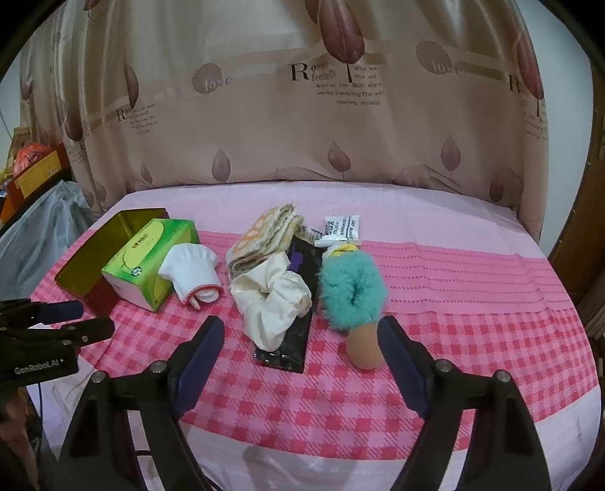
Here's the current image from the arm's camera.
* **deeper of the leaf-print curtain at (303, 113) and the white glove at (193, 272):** leaf-print curtain
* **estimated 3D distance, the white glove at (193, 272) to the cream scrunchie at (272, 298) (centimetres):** 12
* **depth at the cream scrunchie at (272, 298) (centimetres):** 20
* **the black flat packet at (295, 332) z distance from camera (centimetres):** 22
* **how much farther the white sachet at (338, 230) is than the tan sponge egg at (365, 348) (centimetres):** 15
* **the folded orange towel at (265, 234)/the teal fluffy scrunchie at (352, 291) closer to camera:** teal fluffy scrunchie
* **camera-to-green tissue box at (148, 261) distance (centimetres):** 25
